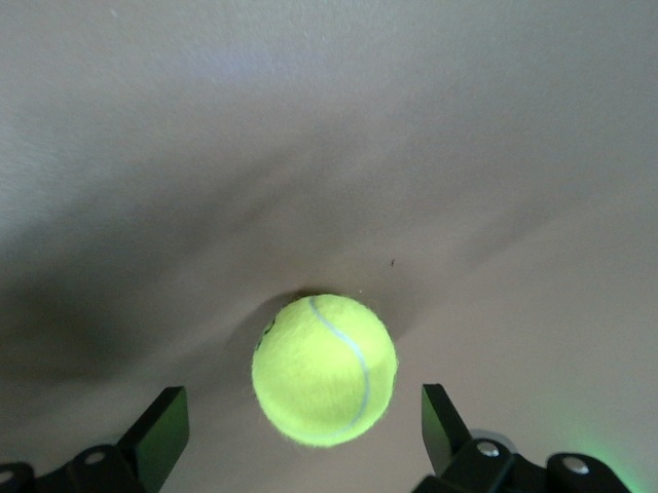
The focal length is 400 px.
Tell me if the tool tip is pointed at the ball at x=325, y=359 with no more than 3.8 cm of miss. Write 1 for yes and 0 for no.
1
